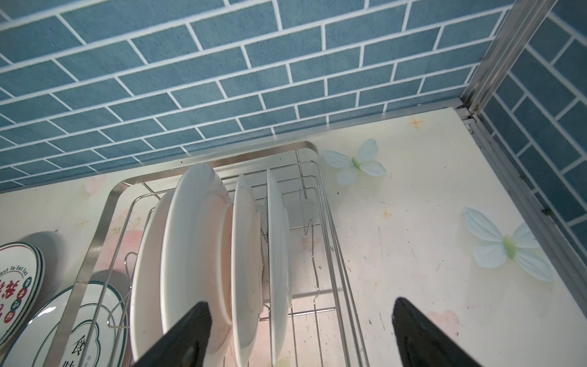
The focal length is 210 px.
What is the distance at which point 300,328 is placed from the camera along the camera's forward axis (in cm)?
28.0

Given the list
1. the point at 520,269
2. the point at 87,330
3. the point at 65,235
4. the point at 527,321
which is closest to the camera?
the point at 527,321

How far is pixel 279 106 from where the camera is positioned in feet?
1.38

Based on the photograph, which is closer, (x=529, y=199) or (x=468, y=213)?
(x=468, y=213)

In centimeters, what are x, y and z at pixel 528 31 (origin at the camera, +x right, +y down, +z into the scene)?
(35.2, -23.2, 31.7)

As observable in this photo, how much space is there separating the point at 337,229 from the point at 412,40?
0.32 metres

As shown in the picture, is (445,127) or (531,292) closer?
(531,292)

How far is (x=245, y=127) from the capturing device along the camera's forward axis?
457 mm

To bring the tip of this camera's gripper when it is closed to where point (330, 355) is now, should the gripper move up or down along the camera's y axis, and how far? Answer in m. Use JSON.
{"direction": "down", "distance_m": 0.143}

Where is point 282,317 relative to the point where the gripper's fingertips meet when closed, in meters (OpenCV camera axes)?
(-0.011, 0.040, 0.066)

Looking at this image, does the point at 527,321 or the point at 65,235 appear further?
the point at 65,235

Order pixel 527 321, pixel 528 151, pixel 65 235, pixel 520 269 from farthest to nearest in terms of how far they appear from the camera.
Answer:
pixel 65 235
pixel 528 151
pixel 520 269
pixel 527 321

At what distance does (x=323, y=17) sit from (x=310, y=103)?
0.454ft

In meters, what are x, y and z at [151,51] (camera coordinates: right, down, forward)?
(-0.225, -0.202, 0.316)

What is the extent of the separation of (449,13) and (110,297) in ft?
2.27

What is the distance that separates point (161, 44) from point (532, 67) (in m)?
0.58

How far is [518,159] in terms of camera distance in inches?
14.73

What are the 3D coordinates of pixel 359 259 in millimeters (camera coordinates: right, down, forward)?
(91, 94, 309)

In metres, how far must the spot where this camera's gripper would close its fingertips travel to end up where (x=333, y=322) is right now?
0.22

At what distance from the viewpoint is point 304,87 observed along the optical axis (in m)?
0.39

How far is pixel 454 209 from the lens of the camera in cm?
32.0

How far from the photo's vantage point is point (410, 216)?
326 millimetres

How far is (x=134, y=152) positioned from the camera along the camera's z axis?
1.599 ft

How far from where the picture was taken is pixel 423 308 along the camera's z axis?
268mm

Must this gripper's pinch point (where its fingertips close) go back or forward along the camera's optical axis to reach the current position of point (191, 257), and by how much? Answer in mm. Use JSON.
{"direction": "forward", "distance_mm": 58}

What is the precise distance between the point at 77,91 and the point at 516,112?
0.77 m

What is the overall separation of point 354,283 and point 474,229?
0.19 metres
